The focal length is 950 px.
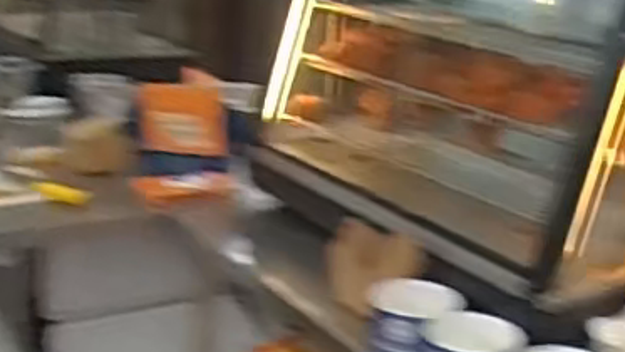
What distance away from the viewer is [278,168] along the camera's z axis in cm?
183.7

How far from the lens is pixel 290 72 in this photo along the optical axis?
1787mm

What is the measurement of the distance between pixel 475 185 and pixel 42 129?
1106mm

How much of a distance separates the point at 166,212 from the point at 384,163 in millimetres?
460

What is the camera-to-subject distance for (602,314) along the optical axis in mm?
1289

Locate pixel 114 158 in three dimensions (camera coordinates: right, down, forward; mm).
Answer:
(-429, -38, 2116)

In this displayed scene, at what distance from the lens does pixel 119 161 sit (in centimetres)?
212.2

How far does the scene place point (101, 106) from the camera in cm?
232.9

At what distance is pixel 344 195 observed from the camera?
69.34 inches

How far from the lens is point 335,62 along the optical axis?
1.78 metres

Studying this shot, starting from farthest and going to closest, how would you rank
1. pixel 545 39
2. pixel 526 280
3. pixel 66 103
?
pixel 66 103, pixel 545 39, pixel 526 280

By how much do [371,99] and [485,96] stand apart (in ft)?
1.18

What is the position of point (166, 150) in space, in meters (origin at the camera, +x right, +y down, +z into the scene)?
(-0.300, -0.054, 1.999)

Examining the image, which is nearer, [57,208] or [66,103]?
[57,208]

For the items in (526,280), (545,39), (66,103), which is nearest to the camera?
(526,280)

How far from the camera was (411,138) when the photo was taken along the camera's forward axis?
1705mm

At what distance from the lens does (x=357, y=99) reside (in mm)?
1812

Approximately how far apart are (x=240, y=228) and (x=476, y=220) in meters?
0.51

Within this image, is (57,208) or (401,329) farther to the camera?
(57,208)

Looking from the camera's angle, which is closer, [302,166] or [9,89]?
[302,166]

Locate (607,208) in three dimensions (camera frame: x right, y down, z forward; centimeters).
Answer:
(40.2, 4.4, 126.4)

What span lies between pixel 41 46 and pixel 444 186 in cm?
131.6

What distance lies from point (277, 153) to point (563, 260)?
743 millimetres
